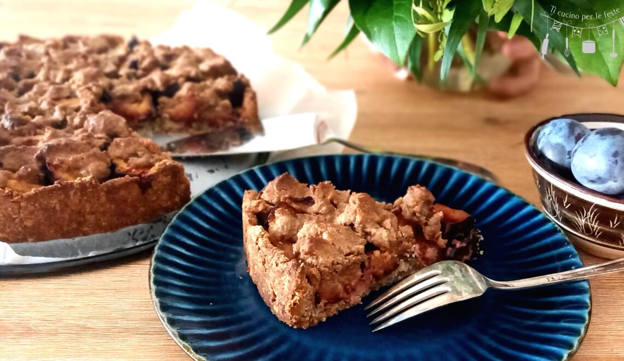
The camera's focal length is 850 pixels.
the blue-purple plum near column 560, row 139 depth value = 44.8 cm
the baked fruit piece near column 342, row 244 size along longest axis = 11.5 cm
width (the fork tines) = 1.8 cm
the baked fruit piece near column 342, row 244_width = 6.2 cm
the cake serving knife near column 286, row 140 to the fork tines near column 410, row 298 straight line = 16.4 cm
